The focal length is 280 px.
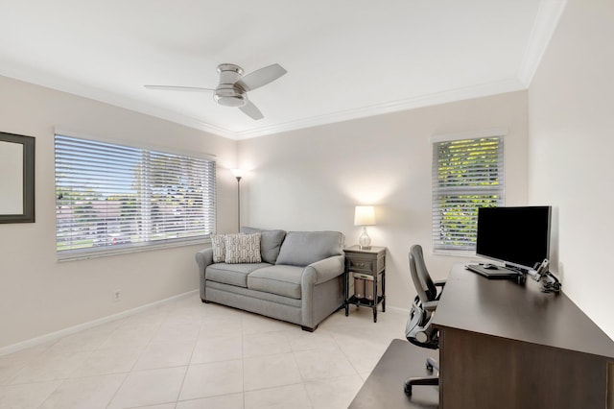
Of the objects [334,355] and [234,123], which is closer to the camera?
[334,355]

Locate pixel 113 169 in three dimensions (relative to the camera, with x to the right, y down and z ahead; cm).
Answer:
(-227, -41, 324)

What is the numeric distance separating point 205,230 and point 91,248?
154 centimetres

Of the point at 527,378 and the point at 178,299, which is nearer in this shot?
the point at 527,378

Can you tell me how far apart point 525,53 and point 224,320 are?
3.94 meters

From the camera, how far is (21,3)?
1.74m

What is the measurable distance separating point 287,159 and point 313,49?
2.18 metres

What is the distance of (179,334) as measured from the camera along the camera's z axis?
9.32 feet

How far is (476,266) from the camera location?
217 centimetres

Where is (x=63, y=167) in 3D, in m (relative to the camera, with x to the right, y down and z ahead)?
(-2.52, -0.38, 2.85)

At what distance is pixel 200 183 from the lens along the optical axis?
4.27 metres

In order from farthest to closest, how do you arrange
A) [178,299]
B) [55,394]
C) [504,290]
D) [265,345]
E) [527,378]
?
1. [178,299]
2. [265,345]
3. [55,394]
4. [504,290]
5. [527,378]

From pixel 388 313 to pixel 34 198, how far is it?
394 cm

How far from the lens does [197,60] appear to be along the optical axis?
2.41m

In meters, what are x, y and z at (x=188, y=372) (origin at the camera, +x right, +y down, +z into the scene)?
(-0.94, 1.34, 2.18)

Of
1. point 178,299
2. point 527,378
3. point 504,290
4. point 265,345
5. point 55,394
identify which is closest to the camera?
point 527,378

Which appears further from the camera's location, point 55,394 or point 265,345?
point 265,345

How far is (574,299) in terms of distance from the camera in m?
1.48

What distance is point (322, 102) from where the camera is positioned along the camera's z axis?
3389 mm

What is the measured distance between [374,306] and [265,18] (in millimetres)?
2938

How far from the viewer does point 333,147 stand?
3.90 metres

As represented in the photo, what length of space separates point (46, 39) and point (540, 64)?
3895 millimetres

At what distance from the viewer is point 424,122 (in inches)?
129
